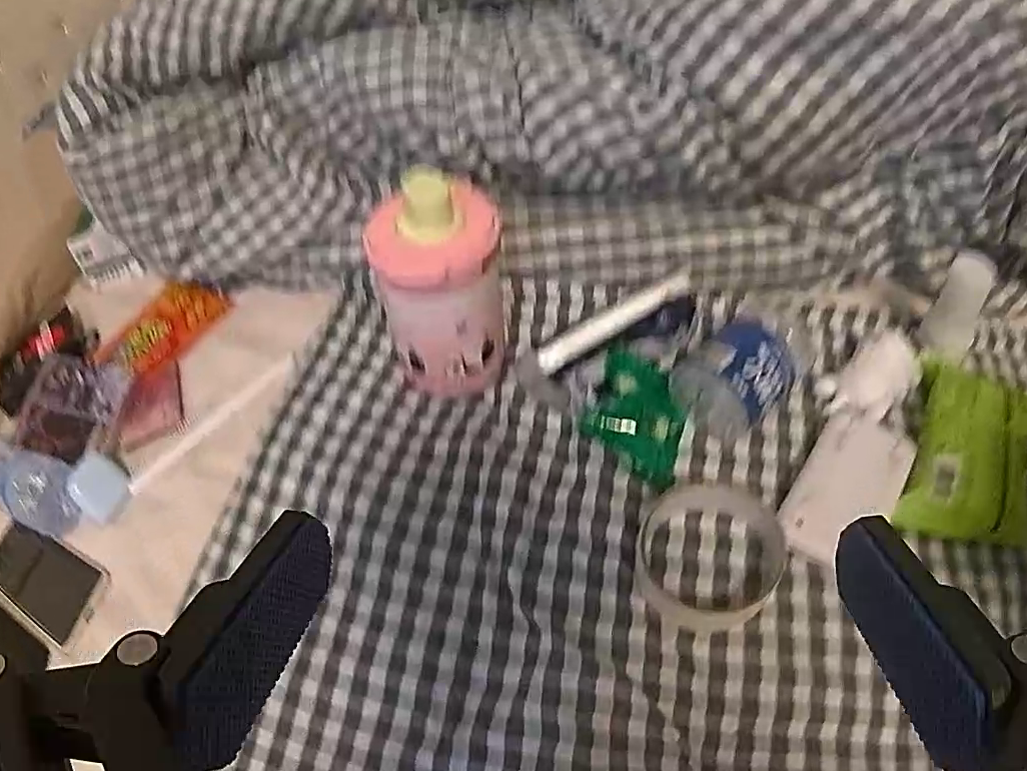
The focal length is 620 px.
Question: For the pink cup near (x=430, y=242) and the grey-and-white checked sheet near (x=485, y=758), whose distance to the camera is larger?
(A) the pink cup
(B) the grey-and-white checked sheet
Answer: (A) the pink cup

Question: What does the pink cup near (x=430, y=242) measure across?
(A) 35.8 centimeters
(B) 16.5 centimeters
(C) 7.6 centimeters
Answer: (C) 7.6 centimeters

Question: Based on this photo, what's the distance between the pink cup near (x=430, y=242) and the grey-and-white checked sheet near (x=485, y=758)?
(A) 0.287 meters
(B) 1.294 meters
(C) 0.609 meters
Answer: (A) 0.287 meters

